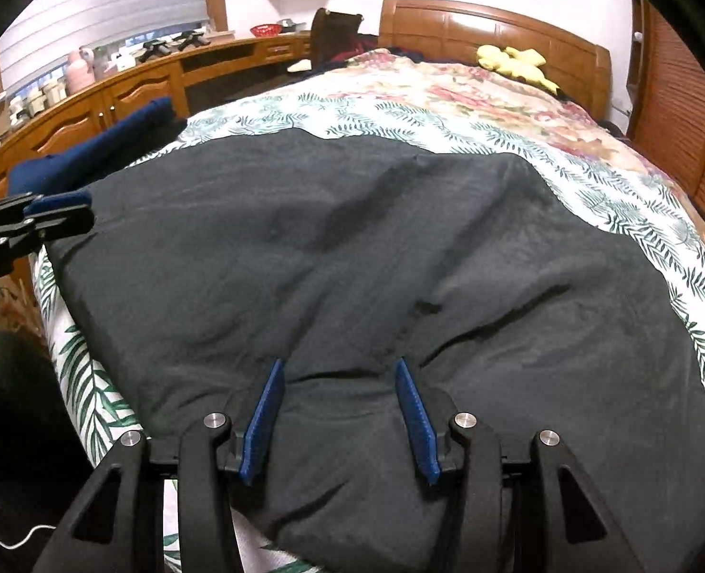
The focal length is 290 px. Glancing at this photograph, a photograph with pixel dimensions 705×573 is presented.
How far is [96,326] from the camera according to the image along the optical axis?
114mm

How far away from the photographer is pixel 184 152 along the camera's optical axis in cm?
24.0

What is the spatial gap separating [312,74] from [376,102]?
744 millimetres

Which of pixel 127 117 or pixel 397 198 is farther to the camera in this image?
pixel 127 117

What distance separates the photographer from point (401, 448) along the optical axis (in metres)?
0.092

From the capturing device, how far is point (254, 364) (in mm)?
116

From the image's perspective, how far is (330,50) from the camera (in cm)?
111.1

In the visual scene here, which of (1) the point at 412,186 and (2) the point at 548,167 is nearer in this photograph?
(1) the point at 412,186

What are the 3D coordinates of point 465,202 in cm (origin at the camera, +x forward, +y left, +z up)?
(18.1, -7.6, 5.6)

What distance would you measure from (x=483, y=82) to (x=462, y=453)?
153.8cm

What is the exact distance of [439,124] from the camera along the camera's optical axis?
48.0 centimetres

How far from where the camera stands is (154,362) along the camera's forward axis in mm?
105

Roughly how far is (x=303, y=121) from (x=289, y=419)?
0.513 metres

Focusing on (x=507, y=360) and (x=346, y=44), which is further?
(x=346, y=44)

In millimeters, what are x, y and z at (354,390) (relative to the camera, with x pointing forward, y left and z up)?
(113, -1, -42)

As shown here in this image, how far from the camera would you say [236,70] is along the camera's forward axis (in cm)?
113.0

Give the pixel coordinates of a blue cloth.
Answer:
(98, 151)

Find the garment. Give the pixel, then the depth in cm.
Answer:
[347,261], 14.8 cm

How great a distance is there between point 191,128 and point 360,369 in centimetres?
67.4
